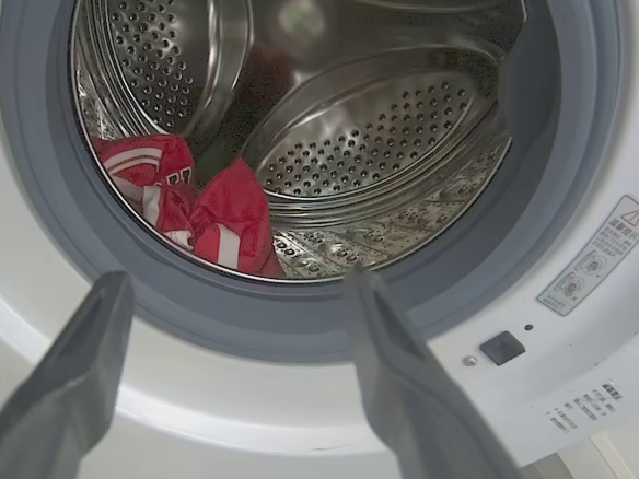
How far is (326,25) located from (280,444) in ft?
1.517

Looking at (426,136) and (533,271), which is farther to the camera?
(426,136)

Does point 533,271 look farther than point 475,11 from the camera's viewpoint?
No

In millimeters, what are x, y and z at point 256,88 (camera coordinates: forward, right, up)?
(668, -79, 188)

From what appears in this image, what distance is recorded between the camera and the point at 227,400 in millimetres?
420

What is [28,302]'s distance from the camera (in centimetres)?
37.2

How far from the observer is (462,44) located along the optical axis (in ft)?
2.118

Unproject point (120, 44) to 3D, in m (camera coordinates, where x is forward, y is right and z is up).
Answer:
(0.644, -0.245, 0.242)

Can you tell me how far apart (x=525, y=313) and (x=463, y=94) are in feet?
1.294

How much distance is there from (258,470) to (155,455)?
8.7 cm

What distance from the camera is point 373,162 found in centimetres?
73.0

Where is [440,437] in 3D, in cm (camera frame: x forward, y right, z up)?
(6.8, 1.5, -2.4)

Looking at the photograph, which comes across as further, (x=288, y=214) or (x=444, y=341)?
(x=288, y=214)

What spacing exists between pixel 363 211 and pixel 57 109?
465mm

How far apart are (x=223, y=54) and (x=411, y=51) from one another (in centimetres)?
22.2

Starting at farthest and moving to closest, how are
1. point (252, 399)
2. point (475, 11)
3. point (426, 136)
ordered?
point (426, 136) → point (475, 11) → point (252, 399)

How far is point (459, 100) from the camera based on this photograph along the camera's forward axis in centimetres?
69.3

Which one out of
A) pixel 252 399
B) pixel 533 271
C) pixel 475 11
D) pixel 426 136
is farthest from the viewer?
pixel 426 136

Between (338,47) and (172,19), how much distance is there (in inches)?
7.94

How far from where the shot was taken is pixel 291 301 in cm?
43.3

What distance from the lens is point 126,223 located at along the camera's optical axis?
40.6 centimetres

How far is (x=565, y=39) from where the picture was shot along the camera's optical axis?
0.278 metres

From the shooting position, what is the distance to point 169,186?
21.10 inches
